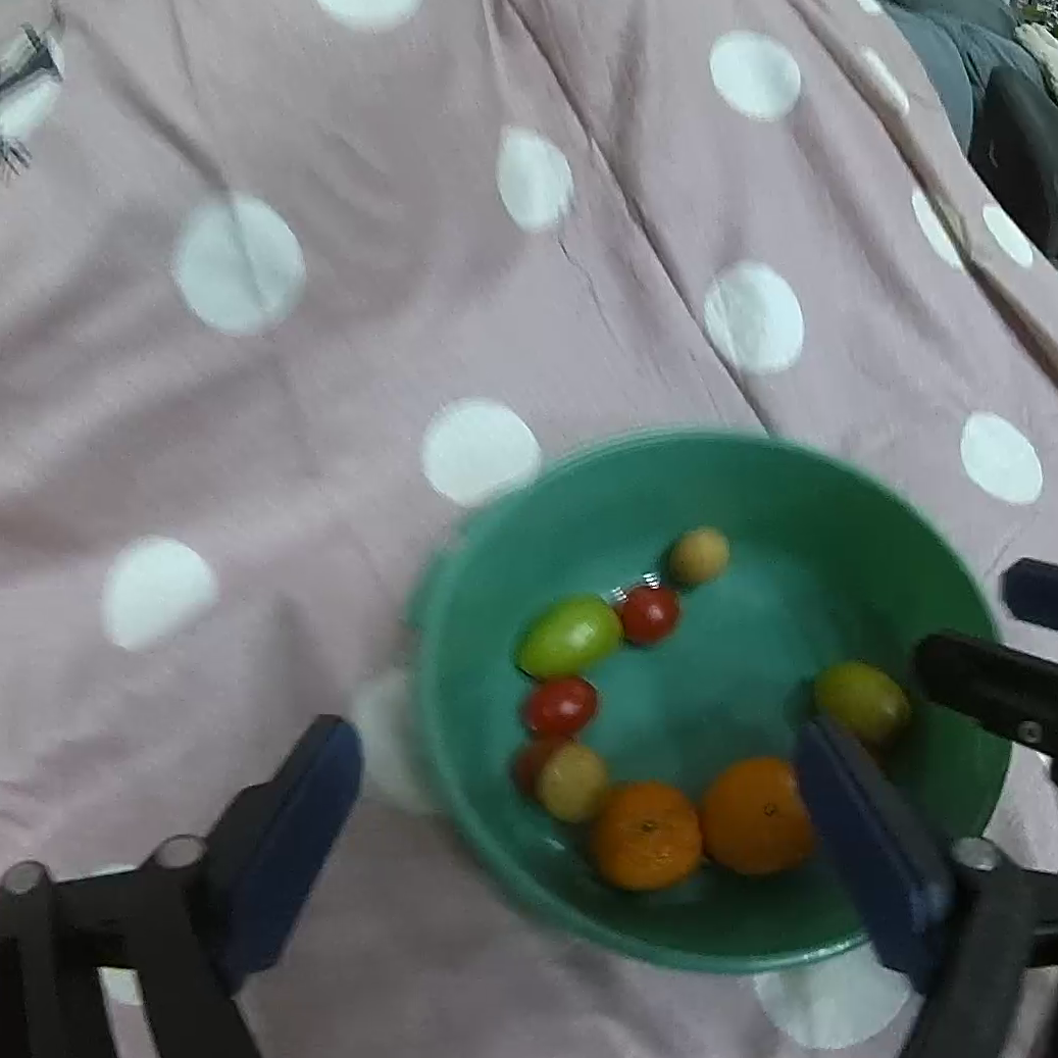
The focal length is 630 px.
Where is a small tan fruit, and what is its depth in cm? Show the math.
Position in the image: (697, 556)
Endpoints: (668, 571), (727, 542)
Size in the image = sqrt((727 - 668)^2 + (571 - 542)^2) = 66 px
Real size: about 3.1 cm
Depth = focal length * real size / size in the image = 630 * 3.1 / 66 = 29.6 cm
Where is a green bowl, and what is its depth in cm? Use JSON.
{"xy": [890, 544], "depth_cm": 24.3}
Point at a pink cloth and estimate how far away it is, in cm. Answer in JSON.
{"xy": [276, 419], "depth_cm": 30.9}
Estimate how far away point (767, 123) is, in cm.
34.4
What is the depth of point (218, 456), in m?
0.294
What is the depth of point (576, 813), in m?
0.217
